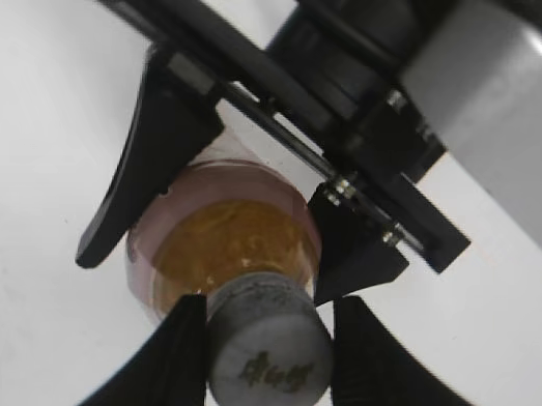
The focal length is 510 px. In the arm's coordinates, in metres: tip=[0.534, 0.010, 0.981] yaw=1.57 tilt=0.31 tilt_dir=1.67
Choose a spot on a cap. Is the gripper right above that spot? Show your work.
Cap: pixel (267, 359)
Going straight down, the gripper lands at: (272, 335)
Offset right in the picture ~ -0.006 m
Offset up in the picture ~ 0.005 m, after correcting for the viewing angle (in raw pixels, the point is below the landing spot)
Picture right, in the arm's axes = (cos(yaw), sin(yaw)) = (cos(1.57), sin(1.57)) = (0.001, 1.000)
Picture up, in the arm's axes = (-sin(yaw), cos(yaw)) = (-1.000, 0.001)
Move = offset right * picture right + offset up * picture up = -0.006 * (0.001, 1.000) + 0.005 * (-1.000, 0.001) = (-0.005, -0.006) m
Target = tip + move = (0.534, 0.010) + (-0.005, -0.006) = (0.529, 0.004) m
Length of the move = sqrt((-0.005)**2 + (-0.006)**2) = 0.008 m
Lined up (within 0.02 m)? 0.008 < 0.02, so yes
